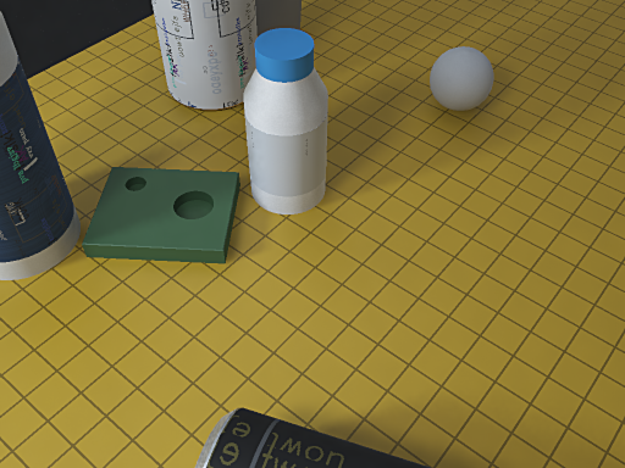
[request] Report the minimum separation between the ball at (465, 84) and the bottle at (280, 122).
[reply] 10 centimeters
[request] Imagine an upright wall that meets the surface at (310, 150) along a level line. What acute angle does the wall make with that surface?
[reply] 0°
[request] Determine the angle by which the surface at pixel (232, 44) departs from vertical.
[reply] 0°
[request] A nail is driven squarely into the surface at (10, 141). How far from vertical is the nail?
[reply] 90°
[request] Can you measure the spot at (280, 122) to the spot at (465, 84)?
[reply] 15 centimeters
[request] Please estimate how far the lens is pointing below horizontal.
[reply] 48°
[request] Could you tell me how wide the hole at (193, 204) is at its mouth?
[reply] 2 centimeters
